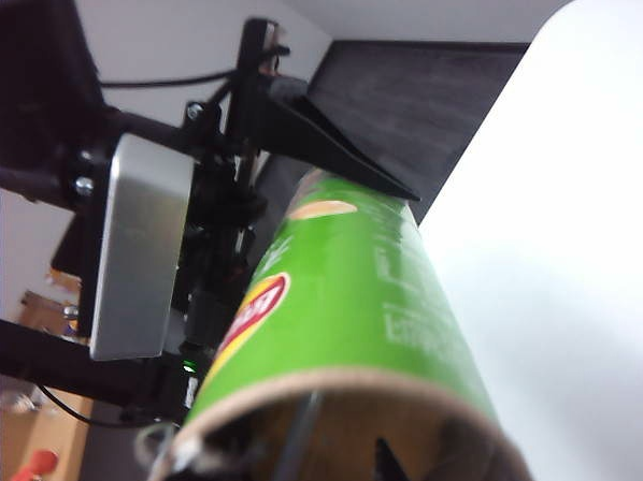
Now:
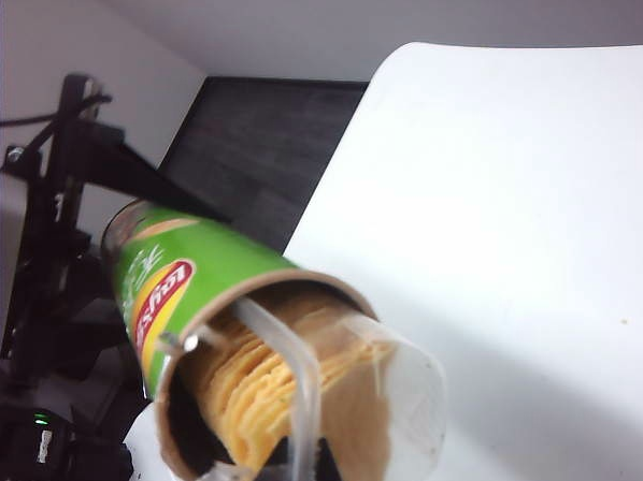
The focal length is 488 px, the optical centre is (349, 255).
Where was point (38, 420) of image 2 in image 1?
[185, 366]
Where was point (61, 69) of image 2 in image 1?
[201, 34]
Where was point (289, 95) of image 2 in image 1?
[416, 57]
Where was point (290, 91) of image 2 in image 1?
[418, 54]
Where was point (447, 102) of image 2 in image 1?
[634, 63]
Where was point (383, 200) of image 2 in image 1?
[542, 174]
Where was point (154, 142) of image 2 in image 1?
hidden
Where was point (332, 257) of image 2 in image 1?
[477, 234]
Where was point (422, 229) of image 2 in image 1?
[593, 210]
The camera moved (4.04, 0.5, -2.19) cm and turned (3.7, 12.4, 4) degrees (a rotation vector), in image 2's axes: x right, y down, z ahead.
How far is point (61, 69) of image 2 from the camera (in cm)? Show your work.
Same point in image 1: (201, 34)
Lens distortion: small
Without the rotation = (201, 34) rotated by (-3.7, -12.4, -4) degrees = (66, 67)
Shift in x = 66 − 61 = 5 px, too small to triangulate
Estimated depth ≈ 258.7 cm
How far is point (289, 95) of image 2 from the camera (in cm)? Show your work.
Same point in image 1: (416, 57)
Lens distortion: small
Without the rotation = (416, 57) rotated by (-3.7, -12.4, -4) degrees = (297, 93)
Shift in x = 297 − 289 = 8 px, too small to triangulate
Estimated depth ≈ 246.3 cm
